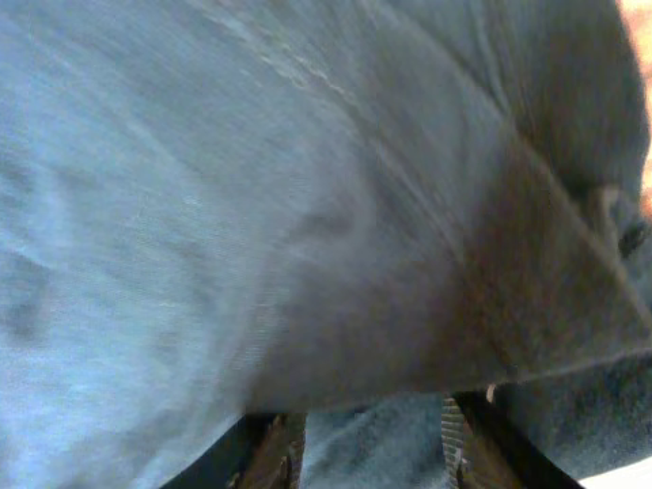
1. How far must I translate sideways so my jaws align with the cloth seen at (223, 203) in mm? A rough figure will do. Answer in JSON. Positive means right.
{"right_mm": -32}
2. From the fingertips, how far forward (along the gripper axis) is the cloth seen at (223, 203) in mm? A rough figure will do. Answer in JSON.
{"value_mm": 18}
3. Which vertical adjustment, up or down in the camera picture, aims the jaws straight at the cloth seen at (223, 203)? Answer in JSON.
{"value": "up"}
